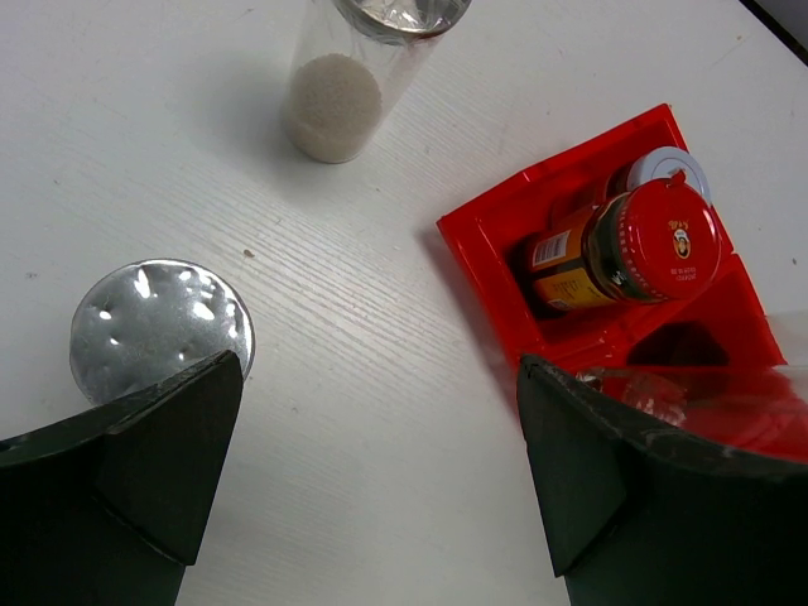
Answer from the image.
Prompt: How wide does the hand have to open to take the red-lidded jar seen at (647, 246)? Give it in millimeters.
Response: ~58 millimeters

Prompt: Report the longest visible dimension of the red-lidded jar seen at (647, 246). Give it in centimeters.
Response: ~10.9 centimeters

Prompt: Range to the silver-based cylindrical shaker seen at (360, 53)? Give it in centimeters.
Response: ~21.9 centimeters

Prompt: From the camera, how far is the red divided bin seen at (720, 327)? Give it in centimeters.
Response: ~38.6 centimeters

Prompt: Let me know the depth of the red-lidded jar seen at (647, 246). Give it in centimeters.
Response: ~24.9 centimeters

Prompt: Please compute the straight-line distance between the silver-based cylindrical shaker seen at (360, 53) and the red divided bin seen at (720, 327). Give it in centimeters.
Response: ~34.4 centimeters

